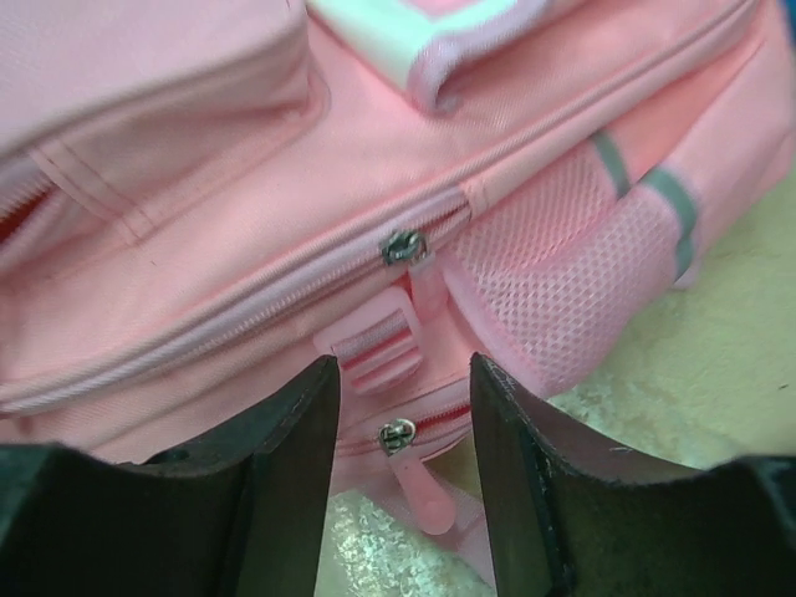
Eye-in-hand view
closer to viewer the silver zip slider near [396, 435] vs the bag near [255, 193]:
the bag
d(the silver zip slider near [396, 435], the bag near [255, 193]):
4 in
